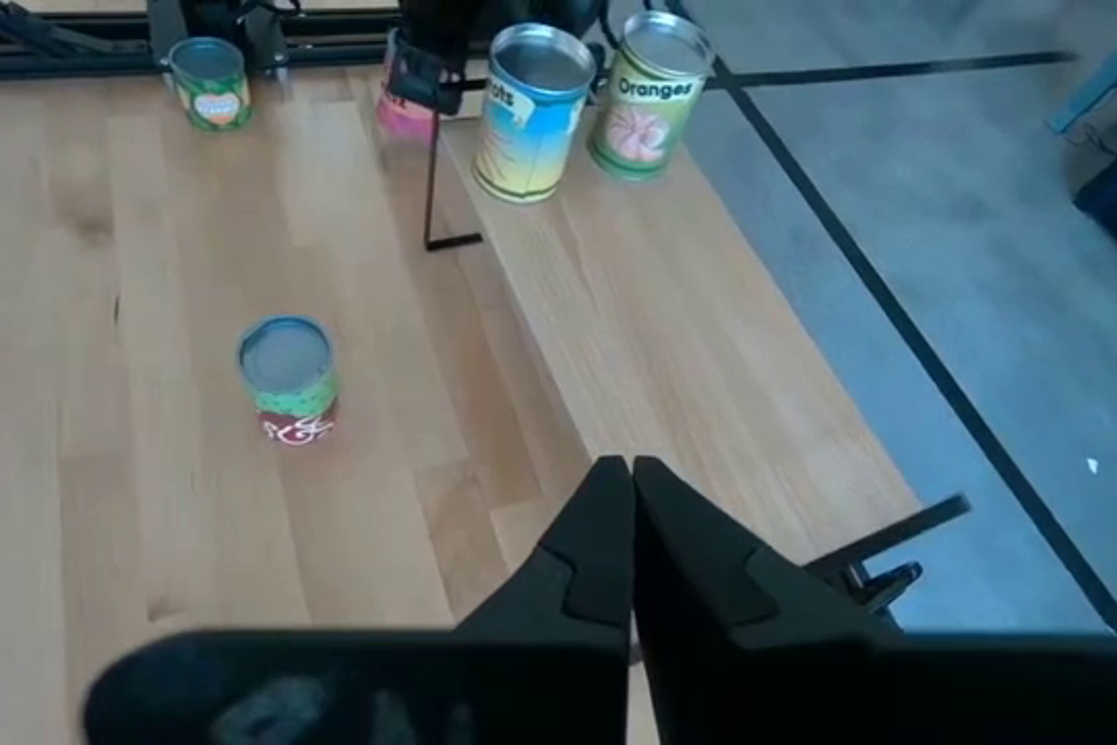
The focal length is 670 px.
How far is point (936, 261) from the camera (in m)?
2.145
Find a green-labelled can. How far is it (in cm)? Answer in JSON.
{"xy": [209, 75], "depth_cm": 61.7}
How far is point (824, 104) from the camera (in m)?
2.496
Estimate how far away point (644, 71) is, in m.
0.473
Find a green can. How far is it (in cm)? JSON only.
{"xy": [665, 58], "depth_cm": 47.2}
